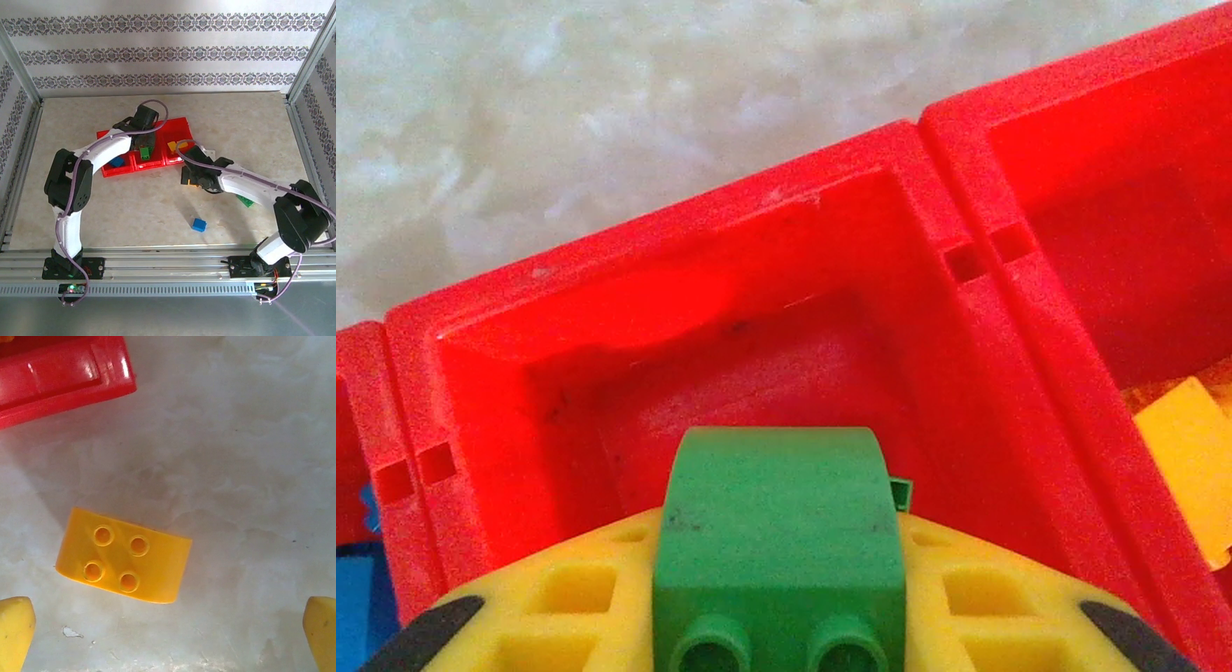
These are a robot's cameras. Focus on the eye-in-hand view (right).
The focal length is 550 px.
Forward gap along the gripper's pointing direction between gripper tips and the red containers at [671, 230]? 0.044 meters
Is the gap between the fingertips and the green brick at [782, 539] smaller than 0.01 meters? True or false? false
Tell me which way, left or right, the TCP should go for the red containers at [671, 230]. left
